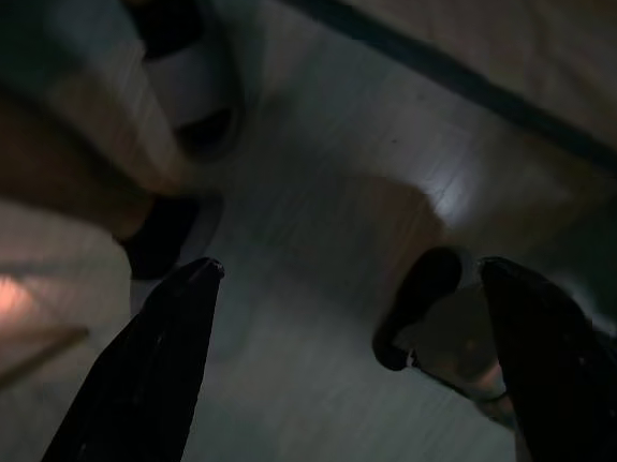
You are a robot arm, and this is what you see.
The z-distance from the camera to the point at (244, 347) is 67.4 centimetres.
The estimated depth of the point at (137, 234) from the camera is 53.6 centimetres.
Of the point at (90, 456) and the point at (393, 458), the shallower in depth is the point at (90, 456).
The range from the camera to the point at (201, 169) is 62.6 centimetres.
Seen from the camera, the point at (350, 142) lies at a depth of 59.1 centimetres.
The Euclidean distance from the point at (137, 234) to the point at (201, 169) measures 13.9 centimetres.
Looking through the camera, the point at (244, 114) is about 59.5 centimetres away.
